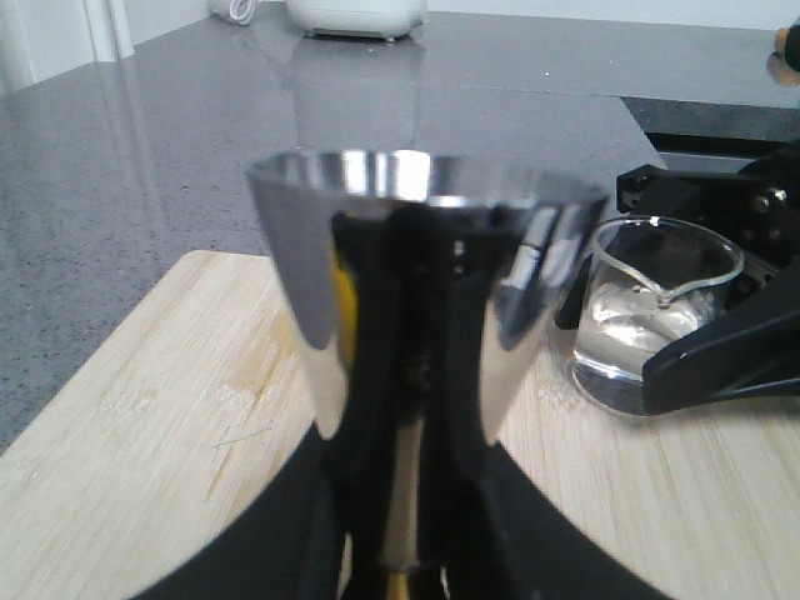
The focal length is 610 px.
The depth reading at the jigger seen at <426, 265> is 6.1 cm.
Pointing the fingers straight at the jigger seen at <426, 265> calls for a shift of 0.2 cm right and 5.1 cm up.
